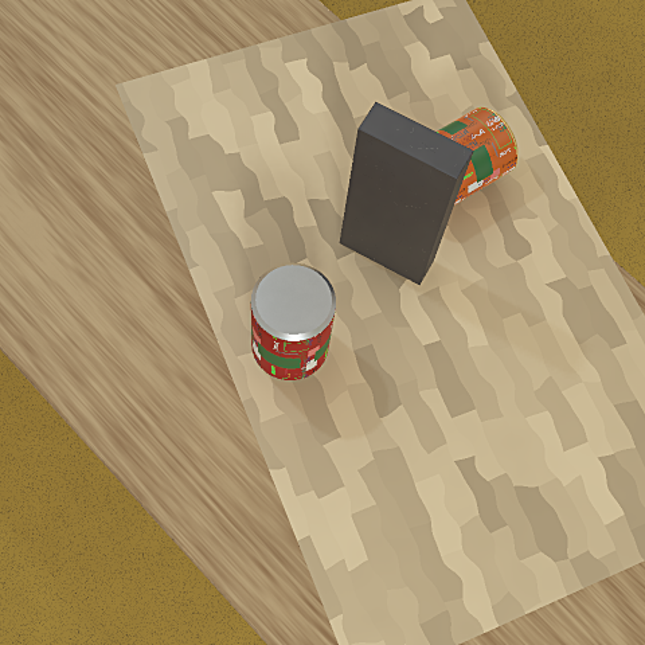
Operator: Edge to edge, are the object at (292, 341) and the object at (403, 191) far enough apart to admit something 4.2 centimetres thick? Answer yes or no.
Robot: Yes.
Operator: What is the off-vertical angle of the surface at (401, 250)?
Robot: 0°.
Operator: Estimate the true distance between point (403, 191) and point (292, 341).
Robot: 16.3 centimetres.
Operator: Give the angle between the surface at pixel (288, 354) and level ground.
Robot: 90°.
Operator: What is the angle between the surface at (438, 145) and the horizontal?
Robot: 0°.
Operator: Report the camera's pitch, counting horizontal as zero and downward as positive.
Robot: 67°.
